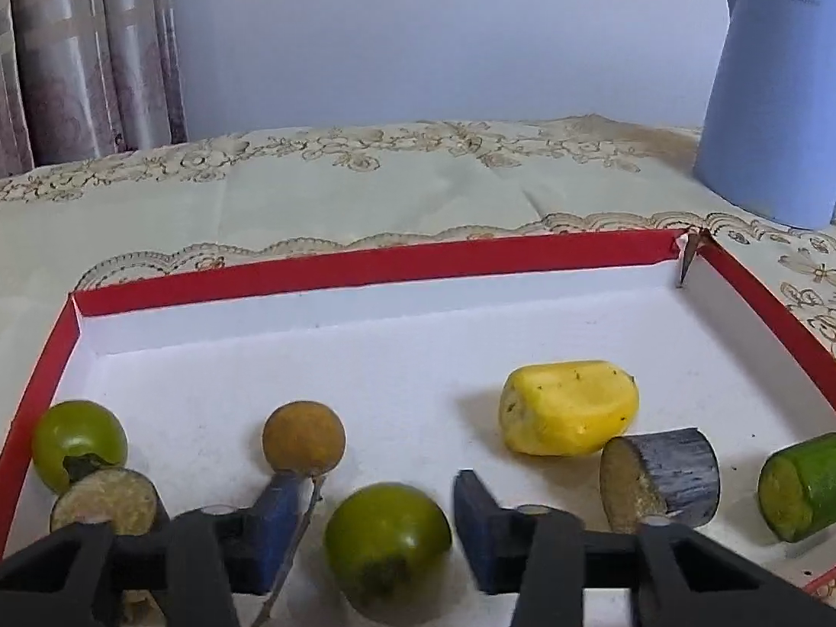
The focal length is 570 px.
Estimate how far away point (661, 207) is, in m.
0.387
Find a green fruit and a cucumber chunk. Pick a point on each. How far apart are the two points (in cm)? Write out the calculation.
Green fruit: at (388, 539), depth ≈ 12.7 cm
Cucumber chunk: at (810, 486), depth ≈ 14.1 cm
Gap across the image ≈ 13.7 cm
Depth gap = 14.1 − 12.7 = 1.4 cm
Distance = √(gap across the image² + depth gap²) = √(13.7² + 1.4²) = 13.8 cm
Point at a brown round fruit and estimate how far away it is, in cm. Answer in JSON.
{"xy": [302, 436], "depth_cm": 17.9}
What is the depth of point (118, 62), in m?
0.845
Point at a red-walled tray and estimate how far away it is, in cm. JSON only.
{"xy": [367, 261], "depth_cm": 25.0}
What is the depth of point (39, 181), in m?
0.440
